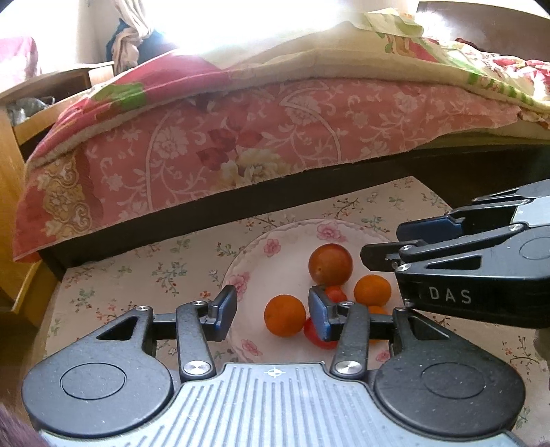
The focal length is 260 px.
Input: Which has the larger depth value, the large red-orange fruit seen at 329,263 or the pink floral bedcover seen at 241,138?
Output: pink floral bedcover
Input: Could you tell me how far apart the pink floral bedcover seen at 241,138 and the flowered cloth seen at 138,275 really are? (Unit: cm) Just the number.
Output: 21.0
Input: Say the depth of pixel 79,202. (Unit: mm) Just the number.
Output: 263
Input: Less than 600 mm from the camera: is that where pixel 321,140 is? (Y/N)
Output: Y.
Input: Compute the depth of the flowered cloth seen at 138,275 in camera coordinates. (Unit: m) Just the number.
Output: 0.284
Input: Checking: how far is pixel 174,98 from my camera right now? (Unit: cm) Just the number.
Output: 24.4
